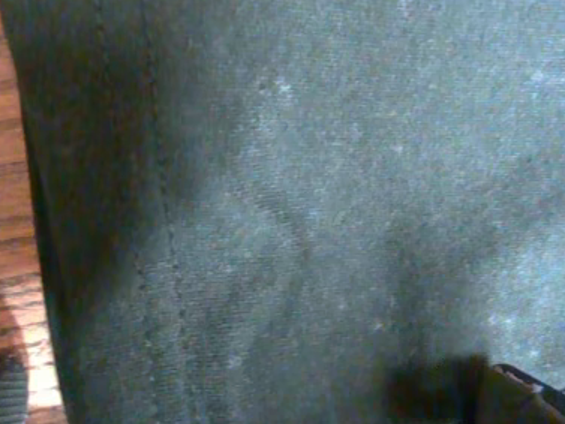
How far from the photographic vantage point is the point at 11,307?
0.090 meters

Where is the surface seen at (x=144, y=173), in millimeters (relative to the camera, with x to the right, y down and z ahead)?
(-25, -7, 87)

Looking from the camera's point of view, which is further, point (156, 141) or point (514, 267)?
point (514, 267)

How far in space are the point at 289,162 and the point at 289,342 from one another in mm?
37

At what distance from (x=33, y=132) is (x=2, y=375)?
44 millimetres

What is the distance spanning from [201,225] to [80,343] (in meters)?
0.032

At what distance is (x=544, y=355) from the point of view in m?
0.114

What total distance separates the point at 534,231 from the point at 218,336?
0.234ft

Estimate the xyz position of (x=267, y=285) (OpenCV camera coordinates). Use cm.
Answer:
(-0.3, 1.5, 9.7)

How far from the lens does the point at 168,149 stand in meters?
0.088

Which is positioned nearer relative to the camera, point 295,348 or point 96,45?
point 96,45

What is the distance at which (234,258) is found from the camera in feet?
0.309

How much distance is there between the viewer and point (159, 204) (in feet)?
0.291

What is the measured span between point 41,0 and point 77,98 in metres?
0.017

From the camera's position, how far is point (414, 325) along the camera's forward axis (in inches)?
4.17

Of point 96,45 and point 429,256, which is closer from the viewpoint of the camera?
point 96,45

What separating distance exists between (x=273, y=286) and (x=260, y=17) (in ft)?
0.168

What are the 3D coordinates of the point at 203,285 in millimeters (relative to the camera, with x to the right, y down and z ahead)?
(-15, 14, 93)

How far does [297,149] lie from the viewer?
0.307 feet

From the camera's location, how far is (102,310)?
0.294ft

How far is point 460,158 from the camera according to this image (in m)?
0.103
